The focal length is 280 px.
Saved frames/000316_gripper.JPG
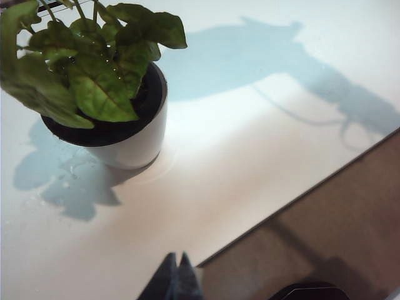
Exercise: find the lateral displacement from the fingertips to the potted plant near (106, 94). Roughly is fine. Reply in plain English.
About 3 inches to the left.
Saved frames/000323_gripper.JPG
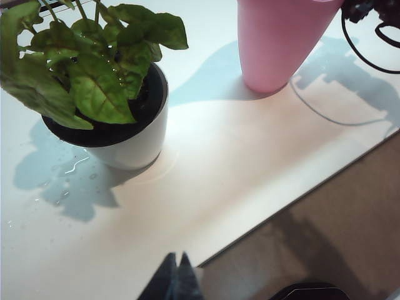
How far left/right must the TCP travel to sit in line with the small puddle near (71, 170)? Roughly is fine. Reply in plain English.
7 inches to the left, roughly.
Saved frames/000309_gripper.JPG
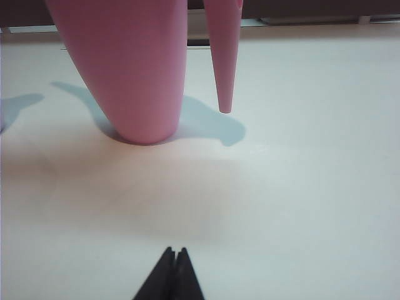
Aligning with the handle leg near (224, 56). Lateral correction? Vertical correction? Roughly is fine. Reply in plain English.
Roughly 1 inch to the right and 1 inch up.
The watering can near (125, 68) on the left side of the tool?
Yes
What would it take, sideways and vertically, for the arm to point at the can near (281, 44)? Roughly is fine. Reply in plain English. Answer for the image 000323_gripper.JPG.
Translate 4 inches to the right and 1 inch up.
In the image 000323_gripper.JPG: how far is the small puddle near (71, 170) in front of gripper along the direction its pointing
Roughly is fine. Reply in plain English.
Looks like 11 inches.
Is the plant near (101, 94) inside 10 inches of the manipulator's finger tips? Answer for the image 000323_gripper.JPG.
Yes
